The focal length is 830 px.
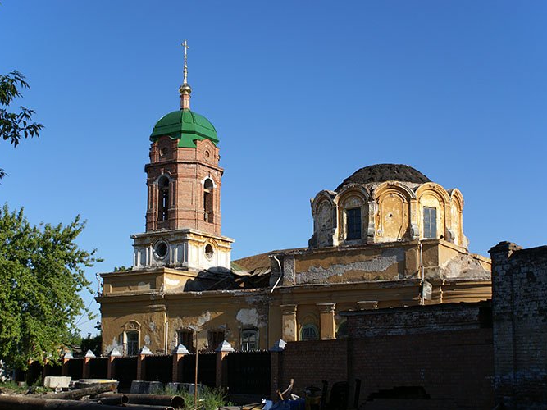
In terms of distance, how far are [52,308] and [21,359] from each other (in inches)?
91.2

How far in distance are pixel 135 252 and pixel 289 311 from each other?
1043cm

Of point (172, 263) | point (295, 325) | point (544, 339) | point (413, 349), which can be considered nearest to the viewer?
point (544, 339)

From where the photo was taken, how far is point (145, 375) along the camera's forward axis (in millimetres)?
29810

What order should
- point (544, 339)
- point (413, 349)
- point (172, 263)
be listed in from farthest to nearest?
1. point (172, 263)
2. point (413, 349)
3. point (544, 339)

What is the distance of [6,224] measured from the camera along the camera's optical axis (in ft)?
106

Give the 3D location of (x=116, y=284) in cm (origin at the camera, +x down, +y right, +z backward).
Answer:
(367, -727, -3856)

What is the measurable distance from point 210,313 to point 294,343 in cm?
1307

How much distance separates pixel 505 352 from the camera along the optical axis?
15.8 metres

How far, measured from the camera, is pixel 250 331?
3412 cm

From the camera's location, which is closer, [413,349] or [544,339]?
[544,339]

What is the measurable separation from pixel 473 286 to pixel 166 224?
1614 centimetres

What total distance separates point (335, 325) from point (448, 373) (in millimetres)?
14484

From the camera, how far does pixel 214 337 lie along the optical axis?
1380 inches

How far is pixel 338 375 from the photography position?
66.5 feet

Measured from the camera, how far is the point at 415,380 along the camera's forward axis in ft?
58.2

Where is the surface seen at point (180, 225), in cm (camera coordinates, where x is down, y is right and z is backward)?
(95, -443, -3931)

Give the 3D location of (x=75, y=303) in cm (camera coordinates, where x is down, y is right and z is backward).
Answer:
(403, -809, -3384)

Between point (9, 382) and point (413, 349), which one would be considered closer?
point (413, 349)

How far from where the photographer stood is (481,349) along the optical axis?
54.0 ft

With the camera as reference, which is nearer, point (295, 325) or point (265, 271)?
point (295, 325)

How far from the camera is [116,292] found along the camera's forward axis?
38.5m

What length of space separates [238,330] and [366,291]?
6.27m
